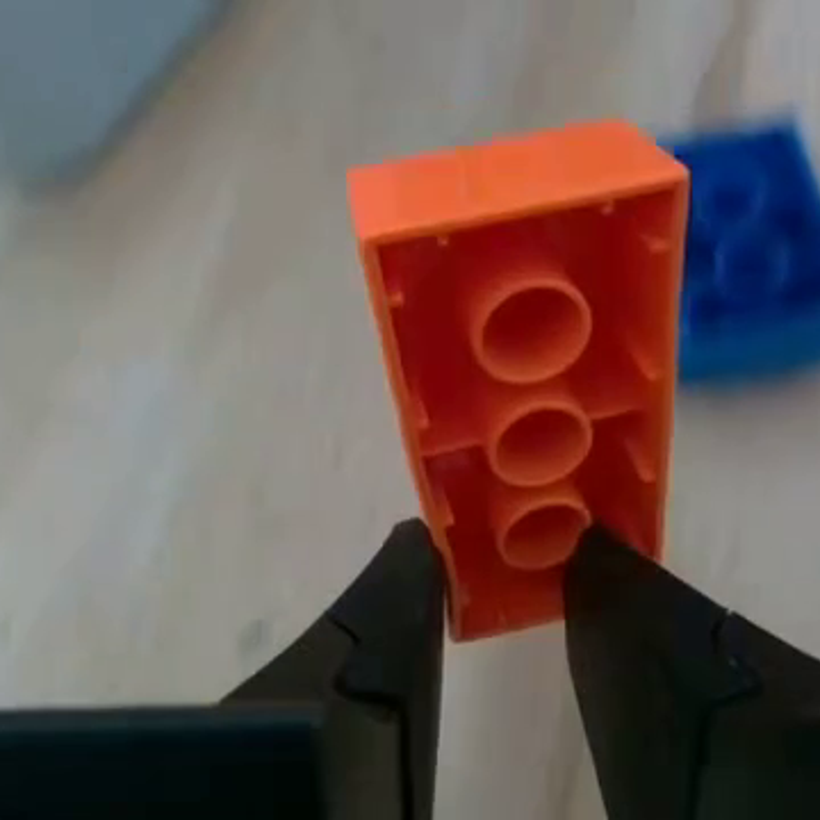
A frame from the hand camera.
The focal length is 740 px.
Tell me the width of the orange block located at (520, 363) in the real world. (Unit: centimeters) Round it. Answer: 3 cm.
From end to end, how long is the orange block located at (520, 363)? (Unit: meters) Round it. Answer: 0.05 m.
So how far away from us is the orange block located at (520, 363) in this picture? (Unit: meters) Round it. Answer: 0.08 m.
